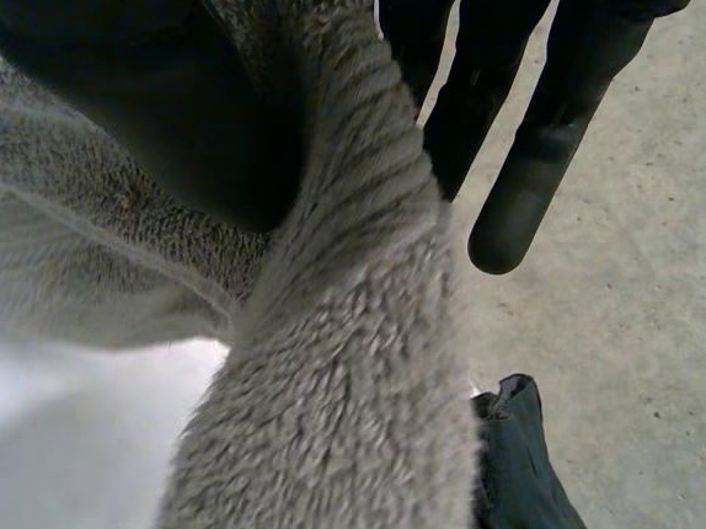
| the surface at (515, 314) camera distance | 73.1 cm |
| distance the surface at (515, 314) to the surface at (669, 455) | 27.7 cm |
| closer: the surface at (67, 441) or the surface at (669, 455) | The surface at (67, 441) |
